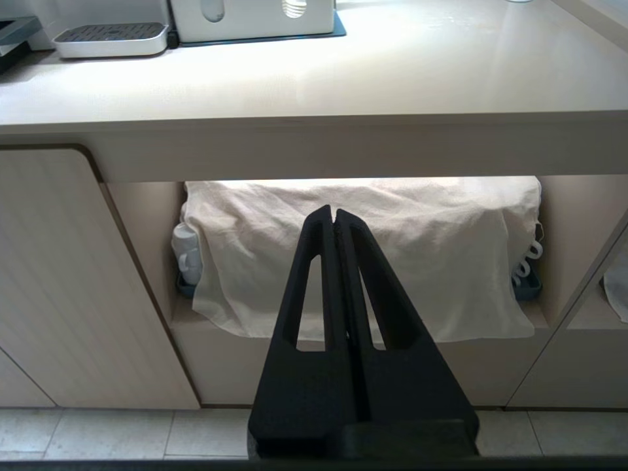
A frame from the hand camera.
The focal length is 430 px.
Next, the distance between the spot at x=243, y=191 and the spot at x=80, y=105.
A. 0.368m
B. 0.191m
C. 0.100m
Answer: A.
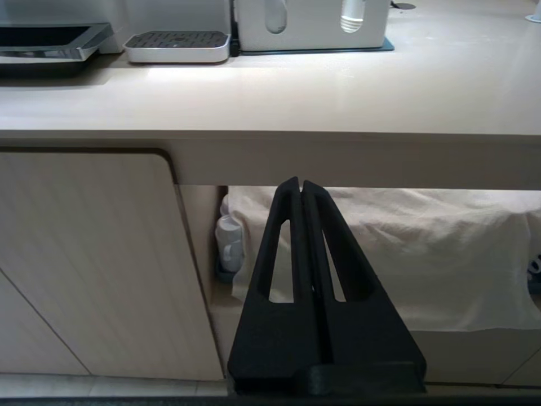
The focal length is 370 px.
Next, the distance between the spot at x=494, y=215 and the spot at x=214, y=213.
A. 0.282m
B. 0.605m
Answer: B.
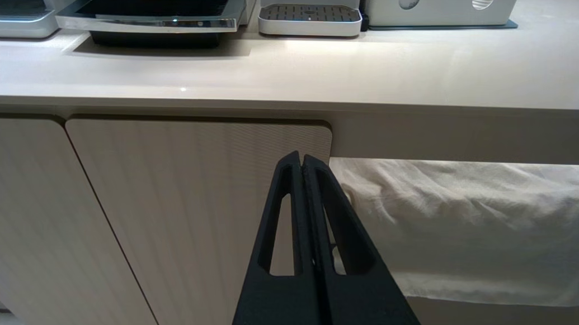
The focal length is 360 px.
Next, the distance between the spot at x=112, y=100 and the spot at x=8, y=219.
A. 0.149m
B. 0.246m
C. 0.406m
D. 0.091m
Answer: C.
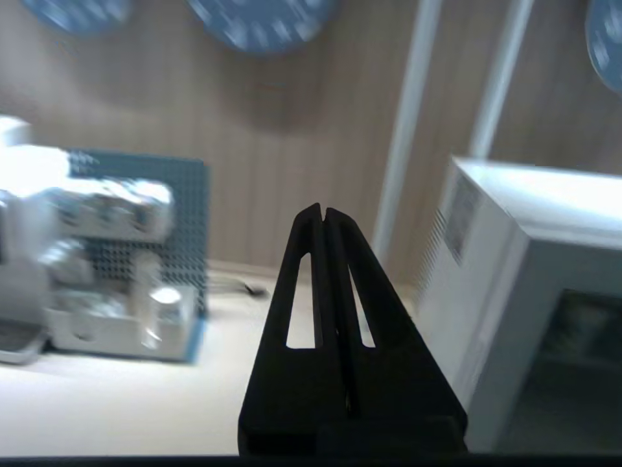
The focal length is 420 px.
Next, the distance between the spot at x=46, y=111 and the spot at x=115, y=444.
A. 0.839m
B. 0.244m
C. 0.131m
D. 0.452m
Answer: A.
